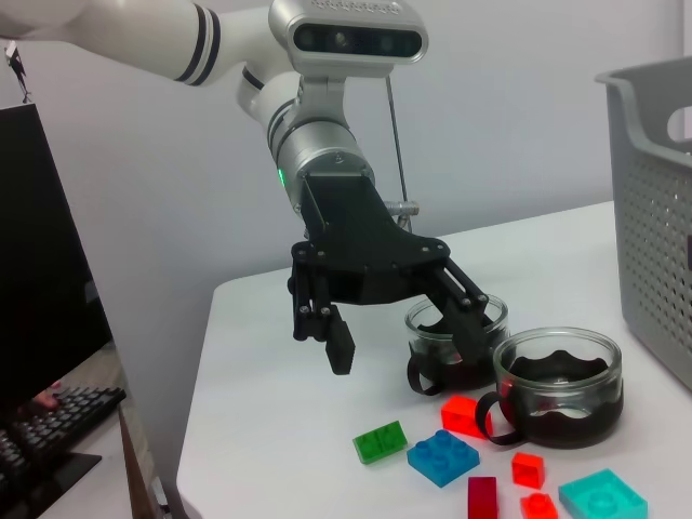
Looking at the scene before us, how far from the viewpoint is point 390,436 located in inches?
16.82

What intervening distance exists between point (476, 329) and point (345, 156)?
161 mm

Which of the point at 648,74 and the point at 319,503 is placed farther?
the point at 648,74

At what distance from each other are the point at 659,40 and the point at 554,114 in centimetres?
14.9

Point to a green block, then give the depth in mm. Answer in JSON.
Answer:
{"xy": [380, 441], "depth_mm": 425}

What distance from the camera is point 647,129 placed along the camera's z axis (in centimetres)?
51.2

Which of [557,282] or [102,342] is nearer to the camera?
[557,282]

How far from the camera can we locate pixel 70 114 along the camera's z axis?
75.4 centimetres

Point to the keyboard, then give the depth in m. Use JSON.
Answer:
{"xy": [61, 416], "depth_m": 0.950}

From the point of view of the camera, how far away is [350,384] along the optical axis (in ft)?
1.702

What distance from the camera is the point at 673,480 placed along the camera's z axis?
361 mm

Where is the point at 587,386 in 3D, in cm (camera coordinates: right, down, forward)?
(13.5, 7.2, 38.1)

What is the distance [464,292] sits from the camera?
402 mm

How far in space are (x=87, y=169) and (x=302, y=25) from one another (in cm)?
46.6

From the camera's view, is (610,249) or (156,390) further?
(156,390)

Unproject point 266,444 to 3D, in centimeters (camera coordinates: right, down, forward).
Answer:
(-6.1, 12.9, 46.2)

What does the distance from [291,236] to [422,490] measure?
0.496 m

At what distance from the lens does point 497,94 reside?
0.814 meters

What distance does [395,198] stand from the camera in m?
0.849
